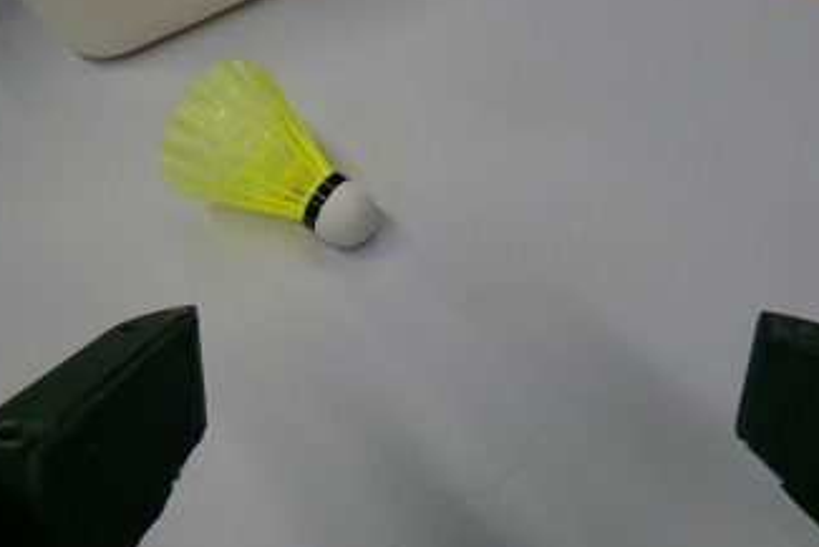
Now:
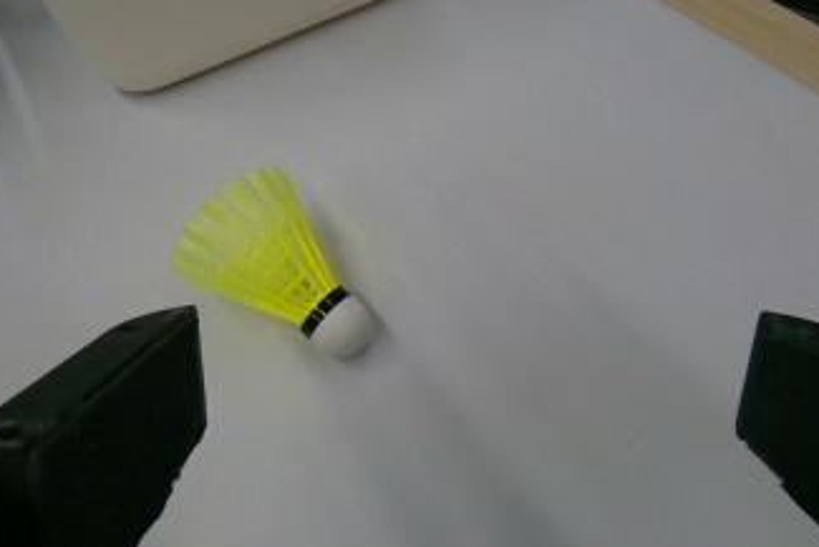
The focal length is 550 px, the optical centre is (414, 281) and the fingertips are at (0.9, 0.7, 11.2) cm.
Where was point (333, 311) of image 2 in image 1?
[334, 195]
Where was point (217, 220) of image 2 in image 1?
[205, 104]
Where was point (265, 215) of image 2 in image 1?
[254, 100]
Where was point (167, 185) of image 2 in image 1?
[146, 130]
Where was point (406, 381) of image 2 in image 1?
[415, 271]
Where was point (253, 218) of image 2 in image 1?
[242, 102]
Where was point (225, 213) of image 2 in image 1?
[212, 97]
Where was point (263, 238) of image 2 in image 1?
[254, 122]
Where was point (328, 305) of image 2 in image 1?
[328, 189]
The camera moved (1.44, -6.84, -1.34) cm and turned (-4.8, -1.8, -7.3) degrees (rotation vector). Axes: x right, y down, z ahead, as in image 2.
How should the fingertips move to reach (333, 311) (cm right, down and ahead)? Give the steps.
Match in image 1: (334, 195)
Lens distortion: small
Without the rotation = (334, 195) rotated by (4.8, 1.8, 7.3) degrees = (365, 139)
Shift in y = 139 - 311 = -172 px
Pixels from centre = 139 - 281 = -142 px
Depth = (focal length * move down - pixels from centre * move ahead) / shift = (550 * (-6.84) - (-142) * (-1.34)) / (-172) = (-3762 - 190.28) / (-172) = -3952.28 / (-172) = 23.0 cm
Right of the camera = (x - centre x) * depth / focal length = (333 - 414) * 23.0 / 550 = -3.4 cm
Down from the camera = (y - centre y) * depth / focal length = (311 - 281) * 23.0 / 550 = 1.3 cm
Offset = (right, down, depth) - fingertips = (-3.4, 1.3, 23.0) - (0.9, 0.7, 11.2) = (-4.3, 0.6, 11.8) cm
Would closing now pinch that exact spot? no
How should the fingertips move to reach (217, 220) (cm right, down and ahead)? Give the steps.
Match in image 1: (205, 104)
Lens distortion: small
Without the rotation = (205, 104) rotated by (4.8, 1.8, 7.3) degrees = (246, 29)
Shift in y = 29 - 220 = -191 px
Pixels from centre = 29 - 281 = -252 px
Depth = (focal length * move down - pixels from centre * move ahead) / shift = (550 * (-6.84) - (-252) * (-1.34)) / (-191) = (-3762 - 337.68) / (-191) = -4099.68 / (-191) = 21.5 cm
Right of the camera = (x - centre x) * depth / focal length = (217 - 414) * 21.5 / 550 = -7.7 cm
Down from the camera = (y - centre y) * depth / focal length = (220 - 281) * 21.5 / 550 = -2.4 cm
Offset = (right, down, depth) - fingertips = (-7.7, -2.4, 21.5) - (0.9, 0.7, 11.2) = (-8.6, -3.1, 10.3) cm
Would closing now pinch that exact spot? no
